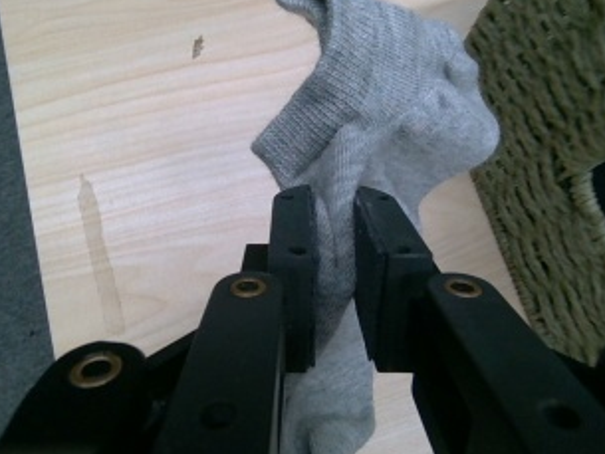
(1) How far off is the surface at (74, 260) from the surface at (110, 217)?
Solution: 0.029 m
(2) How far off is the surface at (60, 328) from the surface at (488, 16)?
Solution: 0.262 m
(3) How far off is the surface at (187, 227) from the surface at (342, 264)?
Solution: 0.152 m
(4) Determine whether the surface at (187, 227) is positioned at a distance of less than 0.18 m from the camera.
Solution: nope
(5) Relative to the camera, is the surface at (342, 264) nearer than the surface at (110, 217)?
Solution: yep
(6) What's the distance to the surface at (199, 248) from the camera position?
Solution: 0.232 m
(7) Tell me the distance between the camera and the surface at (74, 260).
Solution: 0.228 m
